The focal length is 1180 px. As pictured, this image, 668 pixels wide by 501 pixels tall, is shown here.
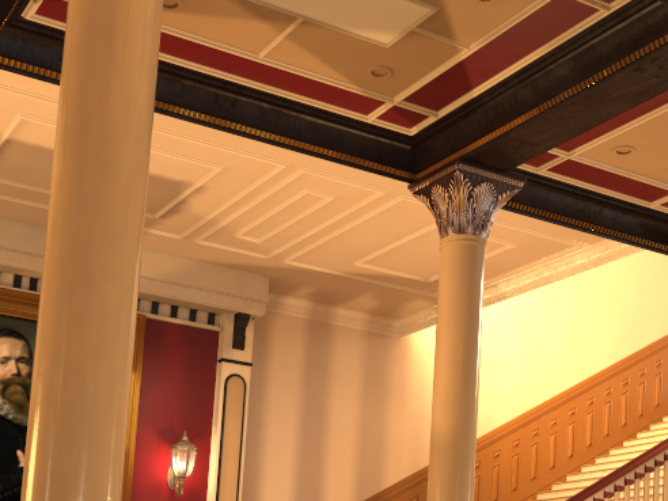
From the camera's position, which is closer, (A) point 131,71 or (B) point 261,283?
(A) point 131,71

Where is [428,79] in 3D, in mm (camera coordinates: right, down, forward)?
(636, -1157, 8697)

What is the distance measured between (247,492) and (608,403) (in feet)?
19.1

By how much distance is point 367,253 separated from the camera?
12.7 metres

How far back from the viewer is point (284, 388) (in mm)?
14041

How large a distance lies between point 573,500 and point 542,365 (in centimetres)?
529

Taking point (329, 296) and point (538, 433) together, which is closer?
point (329, 296)

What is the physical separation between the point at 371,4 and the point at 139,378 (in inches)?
244

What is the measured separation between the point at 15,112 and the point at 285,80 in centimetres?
241

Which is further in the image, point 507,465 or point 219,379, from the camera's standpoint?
point 507,465

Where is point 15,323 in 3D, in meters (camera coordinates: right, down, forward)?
(-3.31, 0.76, 12.33)

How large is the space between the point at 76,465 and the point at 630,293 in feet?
46.8

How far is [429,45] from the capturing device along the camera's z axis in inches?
327

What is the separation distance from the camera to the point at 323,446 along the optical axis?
14.1 metres

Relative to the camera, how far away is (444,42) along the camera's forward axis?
8262 millimetres

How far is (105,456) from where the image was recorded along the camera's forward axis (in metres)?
4.07

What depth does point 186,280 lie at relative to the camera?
1304 centimetres

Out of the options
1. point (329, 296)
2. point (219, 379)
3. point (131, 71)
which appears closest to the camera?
point (131, 71)

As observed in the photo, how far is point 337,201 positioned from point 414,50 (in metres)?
3.12

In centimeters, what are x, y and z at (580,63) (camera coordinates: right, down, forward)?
(159, -119, 818)

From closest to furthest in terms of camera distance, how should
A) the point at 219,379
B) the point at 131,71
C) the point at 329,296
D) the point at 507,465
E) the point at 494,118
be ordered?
1. the point at 131,71
2. the point at 494,118
3. the point at 219,379
4. the point at 329,296
5. the point at 507,465

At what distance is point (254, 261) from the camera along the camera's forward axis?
13.1 metres

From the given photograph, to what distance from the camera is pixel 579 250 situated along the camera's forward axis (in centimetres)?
1228
